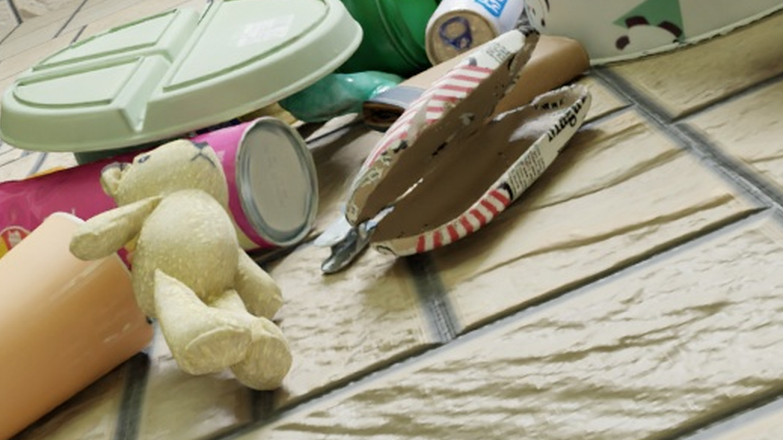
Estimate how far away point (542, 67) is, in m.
0.803
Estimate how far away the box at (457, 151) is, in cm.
67.0
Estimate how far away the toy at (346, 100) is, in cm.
89.2
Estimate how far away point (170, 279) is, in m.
0.569
